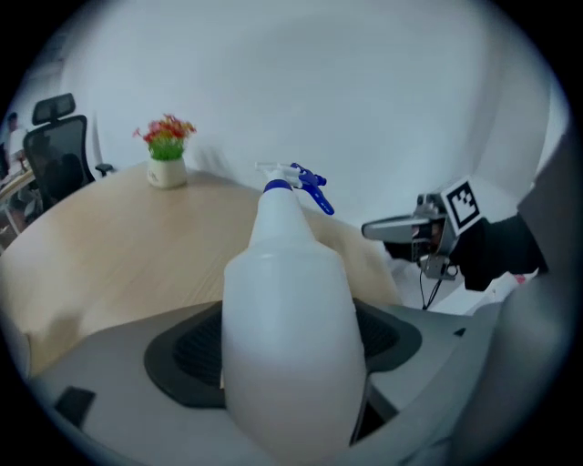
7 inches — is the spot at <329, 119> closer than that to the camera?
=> nope
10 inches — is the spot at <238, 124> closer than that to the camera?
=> nope
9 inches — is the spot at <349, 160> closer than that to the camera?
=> nope
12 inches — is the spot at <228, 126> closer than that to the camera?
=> nope
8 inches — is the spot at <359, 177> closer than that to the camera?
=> nope
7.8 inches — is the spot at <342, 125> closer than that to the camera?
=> nope
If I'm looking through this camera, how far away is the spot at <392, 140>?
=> 16.1 inches
